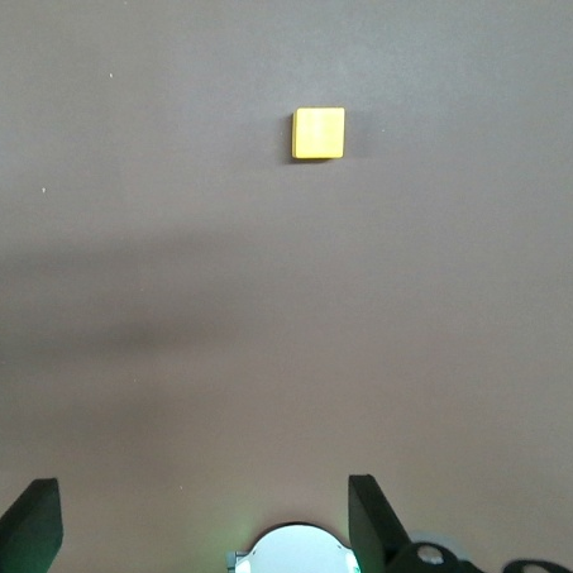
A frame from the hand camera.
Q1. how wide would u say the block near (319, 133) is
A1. 2.2 inches.

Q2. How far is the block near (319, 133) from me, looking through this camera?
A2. 20.3 inches.

